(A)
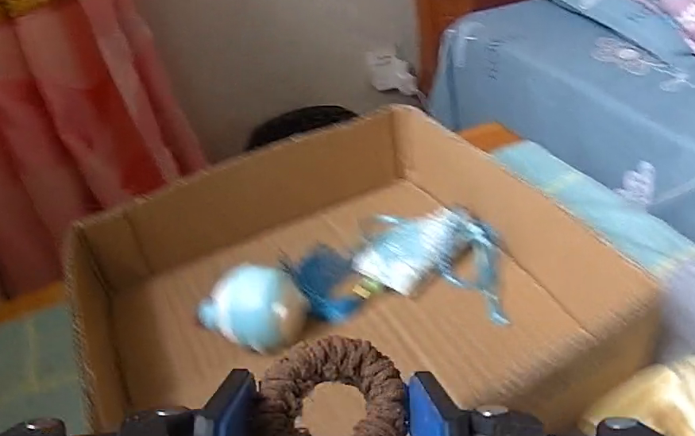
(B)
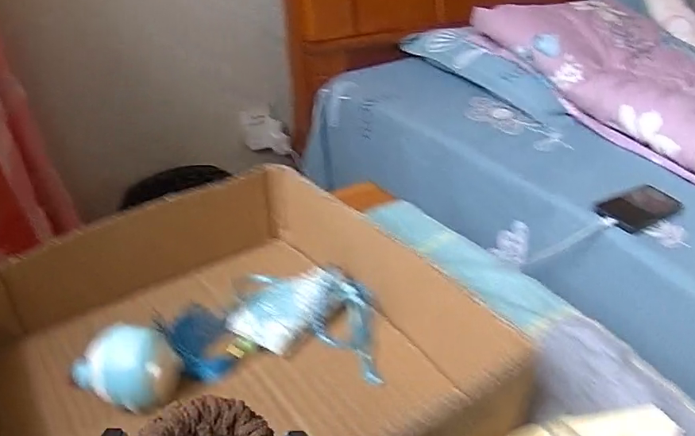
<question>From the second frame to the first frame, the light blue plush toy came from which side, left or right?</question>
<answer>left</answer>
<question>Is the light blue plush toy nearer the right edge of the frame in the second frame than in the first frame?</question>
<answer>no</answer>
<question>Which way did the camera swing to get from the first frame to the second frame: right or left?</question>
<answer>right</answer>
